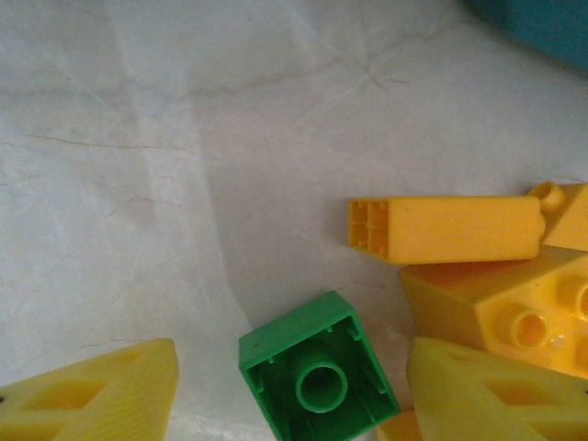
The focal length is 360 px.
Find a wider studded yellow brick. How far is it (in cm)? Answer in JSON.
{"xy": [514, 312], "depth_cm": 7.7}
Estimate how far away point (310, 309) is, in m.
0.105
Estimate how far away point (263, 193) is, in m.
0.107
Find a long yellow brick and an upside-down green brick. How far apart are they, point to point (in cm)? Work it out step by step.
Long yellow brick: at (441, 231), depth ≈ 8.2 cm
Upside-down green brick: at (318, 382), depth ≈ 9.7 cm
Difference across the image ≈ 4.9 cm
Depth difference = 9.7 − 8.2 = 1.5 cm
Total distance = √(difference across the image² + depth difference²) = √(4.9² + 1.5²) = 5.1 cm
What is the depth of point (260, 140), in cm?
10.6
